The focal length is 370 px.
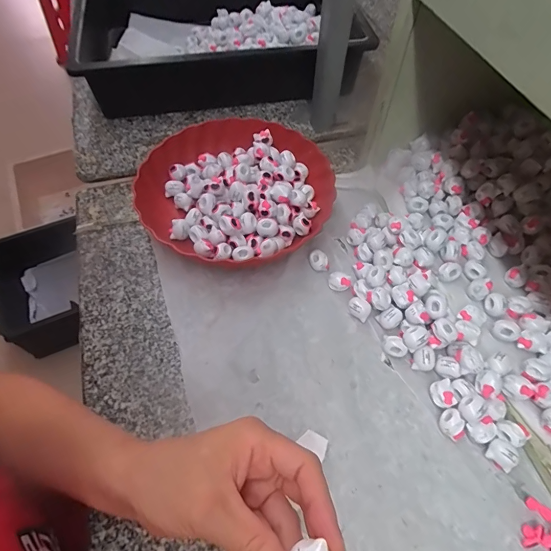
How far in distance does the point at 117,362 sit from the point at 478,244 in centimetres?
42.8

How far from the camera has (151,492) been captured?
19.3 centimetres

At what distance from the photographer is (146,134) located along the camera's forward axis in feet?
1.94

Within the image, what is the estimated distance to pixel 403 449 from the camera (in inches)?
13.65

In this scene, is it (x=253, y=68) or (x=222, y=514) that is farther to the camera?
(x=253, y=68)

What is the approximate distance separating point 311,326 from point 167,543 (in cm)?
23.6

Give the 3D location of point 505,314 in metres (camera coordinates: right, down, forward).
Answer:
(0.247, 0.042, 0.399)

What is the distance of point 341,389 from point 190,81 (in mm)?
510

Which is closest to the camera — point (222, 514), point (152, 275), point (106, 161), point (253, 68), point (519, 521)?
point (222, 514)

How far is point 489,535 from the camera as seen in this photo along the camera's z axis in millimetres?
316

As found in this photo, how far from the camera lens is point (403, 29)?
383mm

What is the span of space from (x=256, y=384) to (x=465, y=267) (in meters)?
0.27

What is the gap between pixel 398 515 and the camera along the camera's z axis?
319 mm

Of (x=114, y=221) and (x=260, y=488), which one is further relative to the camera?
(x=114, y=221)

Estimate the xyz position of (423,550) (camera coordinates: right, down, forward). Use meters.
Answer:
(0.123, 0.228, 0.308)

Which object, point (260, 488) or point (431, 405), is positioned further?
point (431, 405)

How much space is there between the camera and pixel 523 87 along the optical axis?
0.871ft

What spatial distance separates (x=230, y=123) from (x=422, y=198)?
11.28 inches

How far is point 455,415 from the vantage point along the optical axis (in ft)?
1.14

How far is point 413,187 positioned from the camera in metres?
0.48

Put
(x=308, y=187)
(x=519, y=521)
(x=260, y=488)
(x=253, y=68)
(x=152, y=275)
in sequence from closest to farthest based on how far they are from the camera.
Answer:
(x=260, y=488) → (x=519, y=521) → (x=152, y=275) → (x=308, y=187) → (x=253, y=68)

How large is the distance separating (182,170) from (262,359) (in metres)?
0.29

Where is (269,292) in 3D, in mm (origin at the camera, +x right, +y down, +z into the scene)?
(-7, 19, 434)
